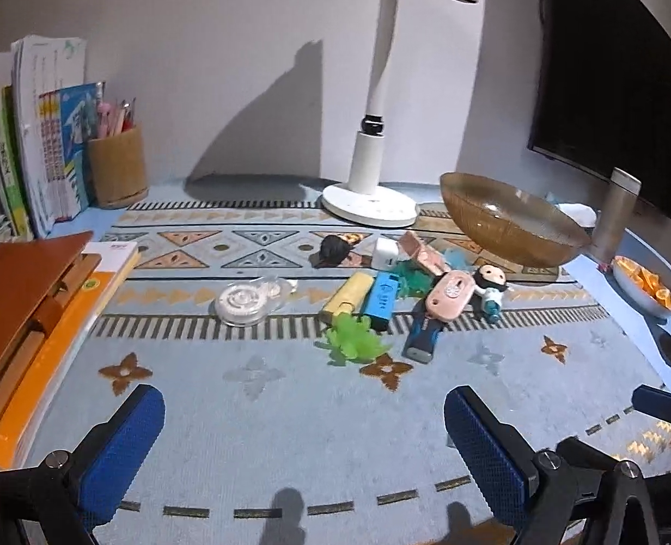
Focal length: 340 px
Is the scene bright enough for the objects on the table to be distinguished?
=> Yes, the lighting is sufficient to distinguish the objects, although some shadows are present.
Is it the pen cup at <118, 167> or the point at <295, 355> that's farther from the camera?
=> the pen cup at <118, 167>
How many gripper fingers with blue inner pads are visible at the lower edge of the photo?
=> Two fingers
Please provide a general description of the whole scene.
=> A table with a patterned grey-blue covering holds a cluster of small, colourful items near its centre. Books and a container of pens stand on the left, a white stand with a round base is at the back, and a translucent brown bowl and a bottle are on the right. A dark screen is partly visible at the upper right.
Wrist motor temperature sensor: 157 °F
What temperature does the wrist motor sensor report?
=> The wrist motor sensor reports a temperature of 157 °F.
